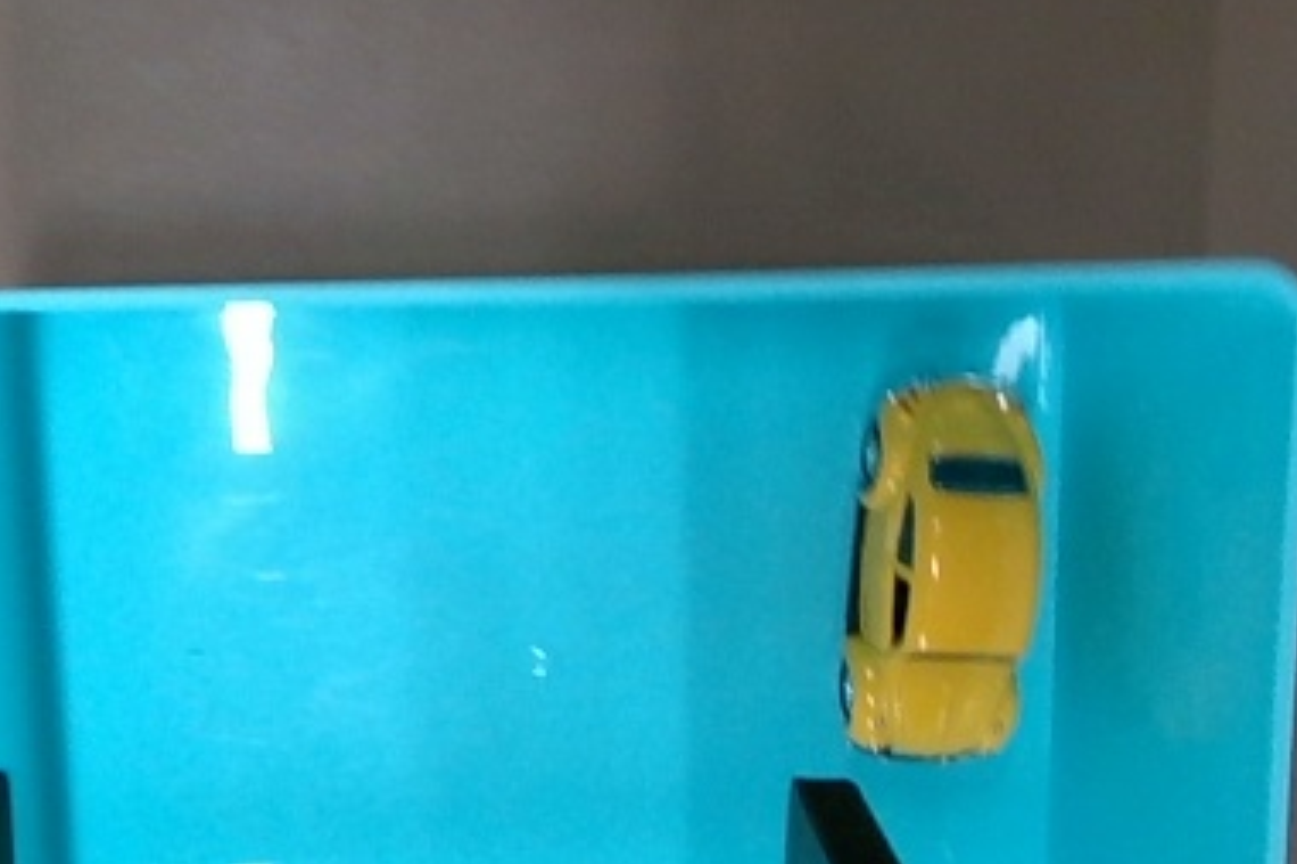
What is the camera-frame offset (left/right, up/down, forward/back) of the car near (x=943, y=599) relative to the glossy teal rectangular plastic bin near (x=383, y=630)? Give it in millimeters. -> right by 141 / up by 21 / back by 57
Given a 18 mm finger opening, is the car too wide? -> yes
